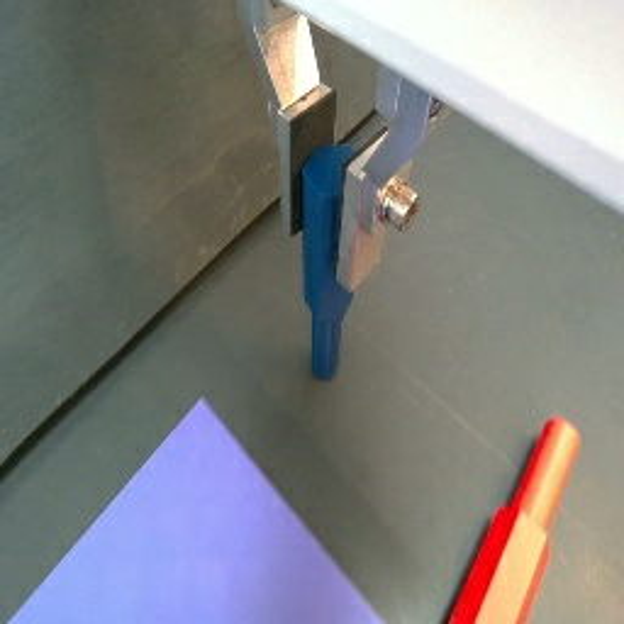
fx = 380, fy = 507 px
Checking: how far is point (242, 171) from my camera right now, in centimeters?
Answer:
24.7 cm
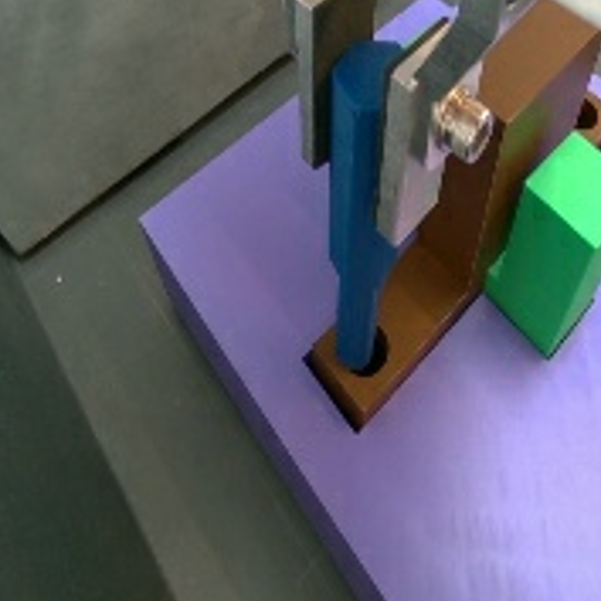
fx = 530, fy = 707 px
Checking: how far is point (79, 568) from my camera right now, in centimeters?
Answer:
19.8 cm
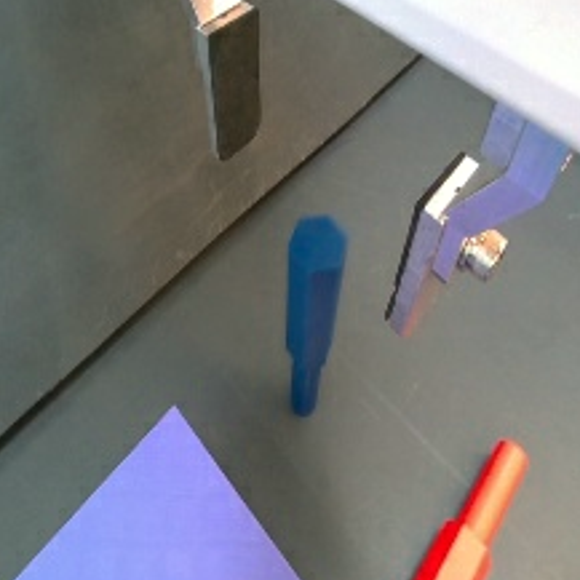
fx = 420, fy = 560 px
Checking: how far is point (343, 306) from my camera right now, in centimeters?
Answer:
26.7 cm
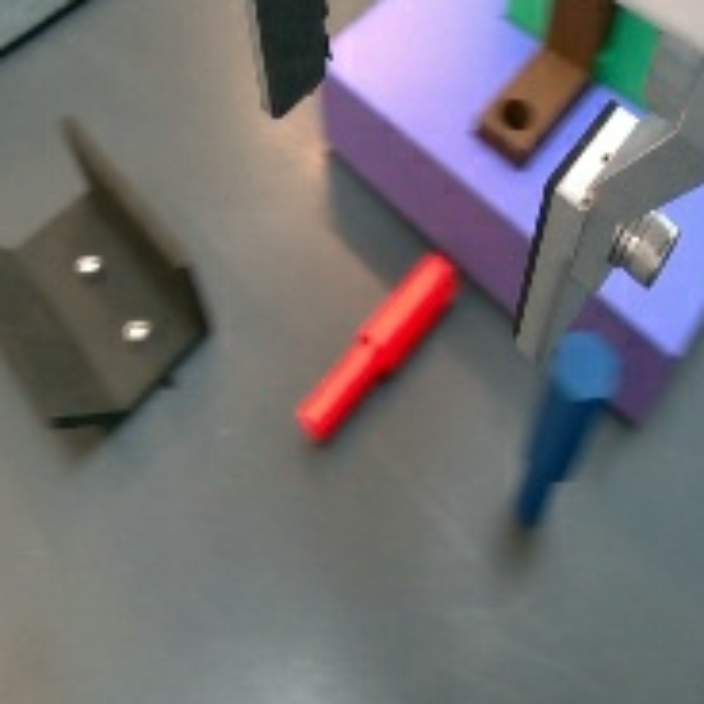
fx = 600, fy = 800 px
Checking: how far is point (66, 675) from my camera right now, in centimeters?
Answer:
26.7 cm
